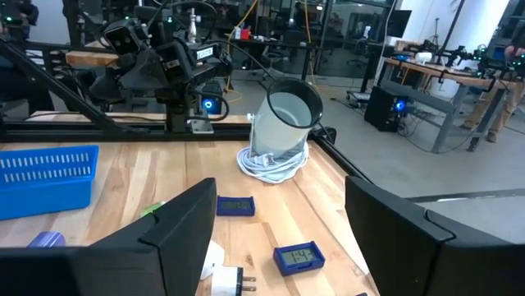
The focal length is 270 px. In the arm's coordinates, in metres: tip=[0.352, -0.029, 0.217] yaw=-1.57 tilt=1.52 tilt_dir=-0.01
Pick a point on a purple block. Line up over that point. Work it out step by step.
Purple block: pixel (50, 238)
Where the gripper would land: below the image
Gap right in the image: about -0.247 m
Gap up in the image: about 0.152 m
Image right, in the arm's axes = (cos(yaw), sin(yaw)) = (cos(-1.57), sin(-1.57)) = (0.001, -1.000)
Image up, in the arm's axes = (-sin(yaw), cos(yaw)) = (1.000, 0.001)
Move = gap right * image right + gap up * image up = -0.247 * (0.001, -1.000) + 0.152 * (1.000, 0.001) = (0.152, 0.247) m
Goal = tip + move = (0.352, -0.029) + (0.152, 0.247) = (0.504, 0.218) m
Length of the move = sqrt(0.152^2 + 0.247^2) = 0.290 m
Lined up before moving (within 0.02 m)? 0.290 >= 0.02, so no
